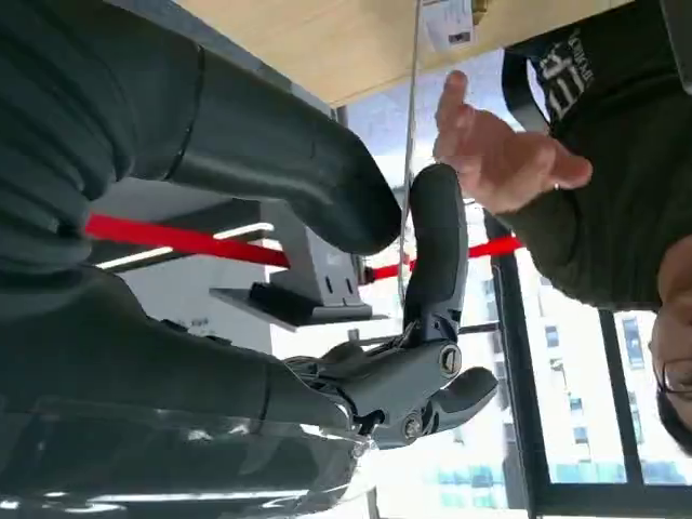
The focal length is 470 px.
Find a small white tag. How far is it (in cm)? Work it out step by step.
Position in the image: (447, 26)
Edges: (422, 25), (474, 25)
Apparent size = 474 - 422 = 52 px
True size: about 5.9 cm
Depth = focal length * true size / apparent size = 470 * 5.9 / 52 = 53.3 cm
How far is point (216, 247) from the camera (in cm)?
111.7
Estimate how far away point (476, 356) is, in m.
3.24
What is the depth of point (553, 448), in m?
2.85
